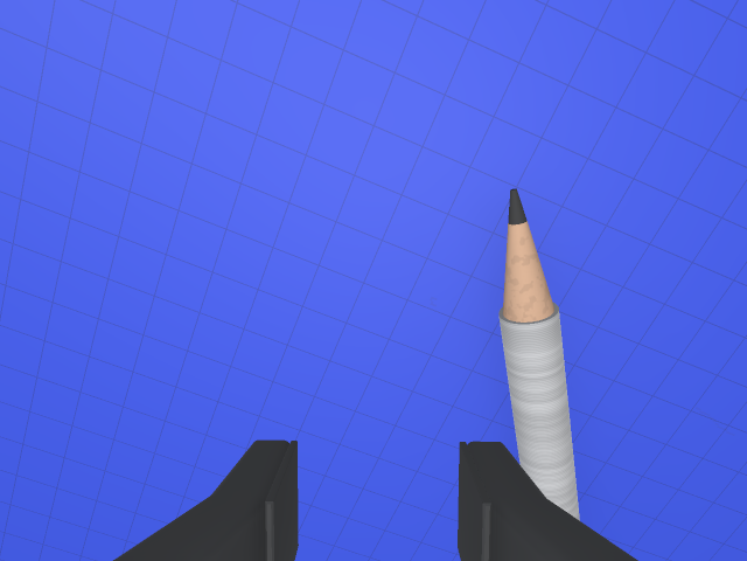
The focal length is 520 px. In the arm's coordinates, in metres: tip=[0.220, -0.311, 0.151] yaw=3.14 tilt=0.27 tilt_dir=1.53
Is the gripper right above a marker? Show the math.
Marker: pixel (536, 367)
Spot straight below the gripper: (380, 360)
Gap right in the picture ≈ 0.043 m
Gap up in the picture ≈ 0.007 m
Picture right, in the arm's axes = (cos(yaw), sin(yaw)) = (cos(3.14), sin(3.14)) = (-1.000, 0.002)
Picture up, in the arm's axes = (-sin(yaw), cos(yaw)) = (-0.002, -1.000)
Move = gap right × picture right + gap up × picture up = 0.043 × (-1.000, 0.002) + 0.007 × (-0.002, -1.000) = (-0.043, -0.007) m
Target = tip + move = (0.220, -0.311) + (-0.043, -0.007) = (0.177, -0.318) m
Distance to move = √((-0.043)² + (-0.007)²) = 0.044 m
Lined up (within 0.02 m)? 0.044 ≥ 0.02, so no
